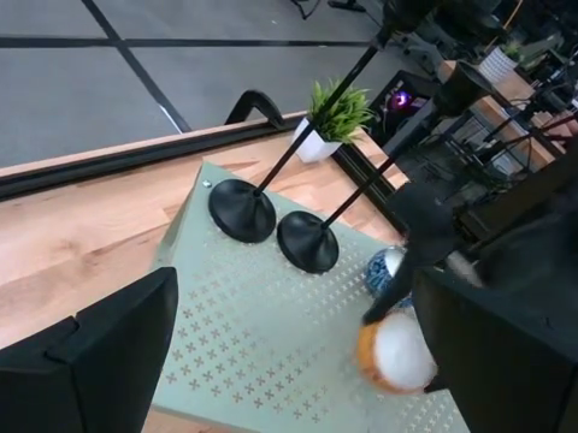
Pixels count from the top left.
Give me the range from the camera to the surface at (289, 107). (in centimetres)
273.2 centimetres

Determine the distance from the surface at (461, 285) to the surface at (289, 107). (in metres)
2.749 metres

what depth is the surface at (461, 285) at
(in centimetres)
9.4 centimetres

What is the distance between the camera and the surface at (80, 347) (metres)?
0.060 metres

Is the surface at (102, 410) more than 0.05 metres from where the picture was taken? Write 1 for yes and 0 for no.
1

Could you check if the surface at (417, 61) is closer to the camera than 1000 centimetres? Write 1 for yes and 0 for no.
1

